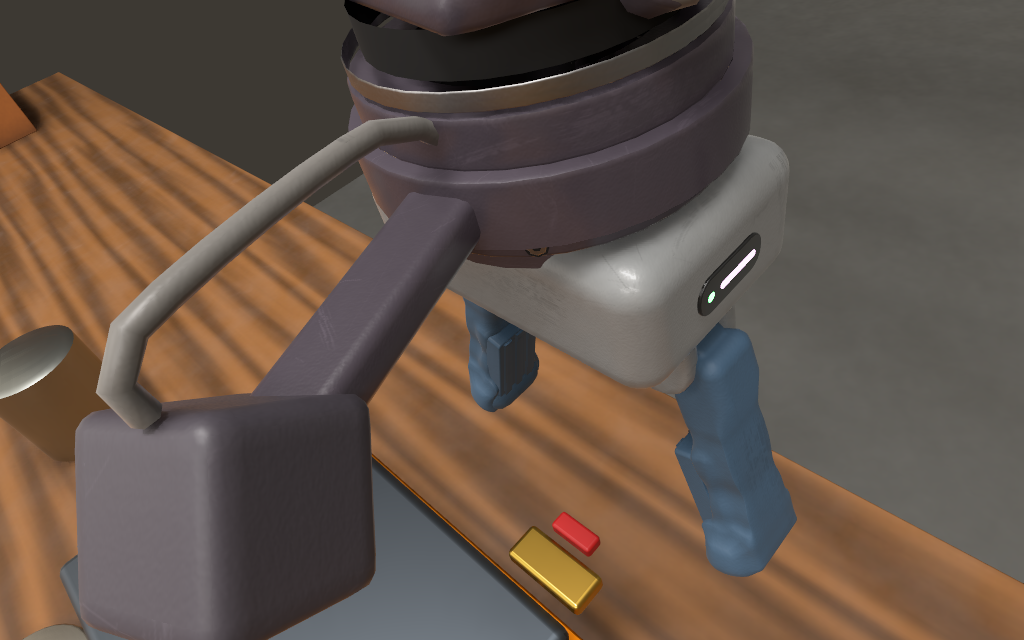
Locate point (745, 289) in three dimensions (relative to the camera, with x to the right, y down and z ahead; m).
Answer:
(0.043, -0.006, 0.120)

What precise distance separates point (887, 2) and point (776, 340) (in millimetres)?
2080

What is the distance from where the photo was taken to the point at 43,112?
1.405m

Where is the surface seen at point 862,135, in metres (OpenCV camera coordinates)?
(1.165, -0.613, 2.157)

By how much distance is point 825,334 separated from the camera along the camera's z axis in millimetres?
1605

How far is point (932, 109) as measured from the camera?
217.8 cm

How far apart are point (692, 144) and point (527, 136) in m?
0.024

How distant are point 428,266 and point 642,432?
0.445m

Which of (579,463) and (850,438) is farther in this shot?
(850,438)

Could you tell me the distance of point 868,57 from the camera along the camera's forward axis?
2507 mm

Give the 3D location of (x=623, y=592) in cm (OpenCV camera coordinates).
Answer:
(7.3, 17.8, 42.4)

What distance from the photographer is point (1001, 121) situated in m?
2.055

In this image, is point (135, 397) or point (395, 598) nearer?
point (135, 397)

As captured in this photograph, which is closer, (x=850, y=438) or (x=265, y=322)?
(x=265, y=322)

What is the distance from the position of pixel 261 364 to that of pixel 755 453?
1.983 ft

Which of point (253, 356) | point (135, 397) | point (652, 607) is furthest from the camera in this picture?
point (253, 356)

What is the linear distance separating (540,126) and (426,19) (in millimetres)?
19

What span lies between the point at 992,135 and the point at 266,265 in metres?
2.229

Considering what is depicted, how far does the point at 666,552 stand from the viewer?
0.436 m

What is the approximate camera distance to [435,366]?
607mm

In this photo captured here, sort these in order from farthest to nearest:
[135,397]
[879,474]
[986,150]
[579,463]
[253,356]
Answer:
[986,150] → [879,474] → [253,356] → [579,463] → [135,397]

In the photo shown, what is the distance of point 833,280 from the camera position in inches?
67.98

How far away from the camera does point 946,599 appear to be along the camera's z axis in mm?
382
